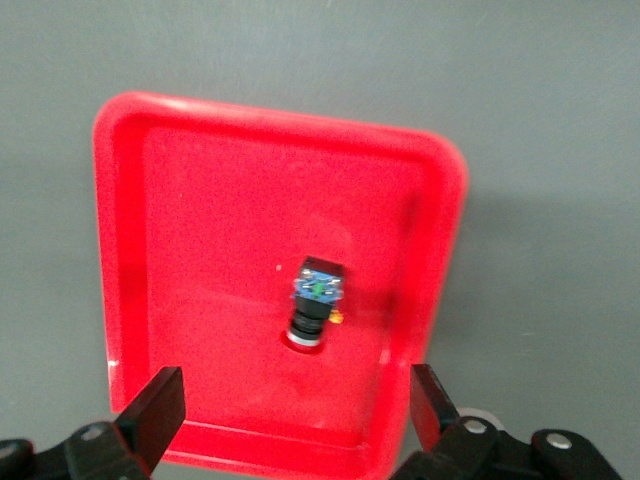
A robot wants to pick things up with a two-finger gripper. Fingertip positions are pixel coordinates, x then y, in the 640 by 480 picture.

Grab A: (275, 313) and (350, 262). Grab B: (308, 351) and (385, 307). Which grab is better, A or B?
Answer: A

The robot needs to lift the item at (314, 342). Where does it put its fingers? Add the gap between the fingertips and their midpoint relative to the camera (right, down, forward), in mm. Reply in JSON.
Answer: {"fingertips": [[282, 295], [351, 310]], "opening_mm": 59, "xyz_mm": [-5, 50, 328]}

